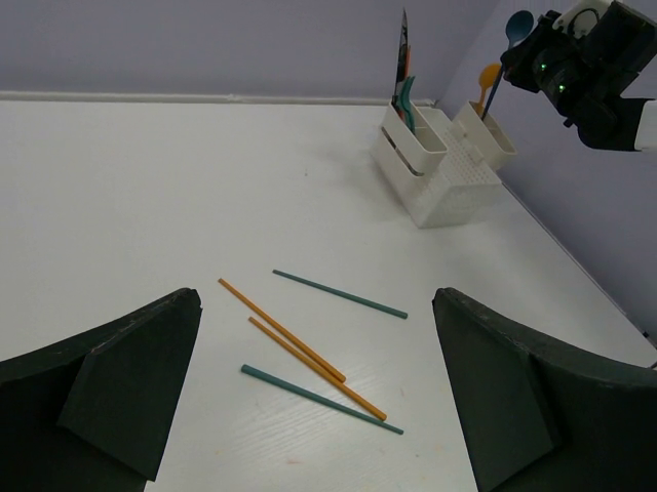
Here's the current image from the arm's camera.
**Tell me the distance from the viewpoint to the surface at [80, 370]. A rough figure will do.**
8 cm.

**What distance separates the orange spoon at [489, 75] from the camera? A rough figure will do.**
69 cm.

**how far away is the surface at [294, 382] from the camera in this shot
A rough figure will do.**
42 cm.

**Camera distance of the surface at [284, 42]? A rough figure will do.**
71 cm.

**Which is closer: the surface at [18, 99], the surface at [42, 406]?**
The surface at [42, 406].

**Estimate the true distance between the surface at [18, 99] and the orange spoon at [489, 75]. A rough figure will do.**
73 cm.

